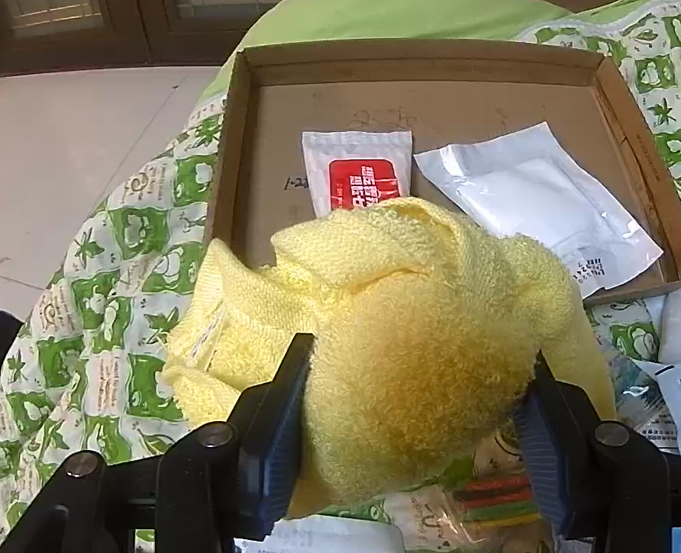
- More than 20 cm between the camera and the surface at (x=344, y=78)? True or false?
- true
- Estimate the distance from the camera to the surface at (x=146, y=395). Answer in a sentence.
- In this image, the depth of the surface at (x=146, y=395) is roughly 22.2 cm.
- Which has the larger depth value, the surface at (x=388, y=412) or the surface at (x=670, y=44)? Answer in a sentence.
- For the surface at (x=388, y=412) versus the surface at (x=670, y=44), the deeper object is the surface at (x=670, y=44).
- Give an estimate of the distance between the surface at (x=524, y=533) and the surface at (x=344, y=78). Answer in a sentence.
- A string stretched from the surface at (x=524, y=533) to the surface at (x=344, y=78) would measure 29.3 cm.
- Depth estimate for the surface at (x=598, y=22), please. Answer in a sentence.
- The z-distance from the camera to the surface at (x=598, y=22) is 31.3 cm.
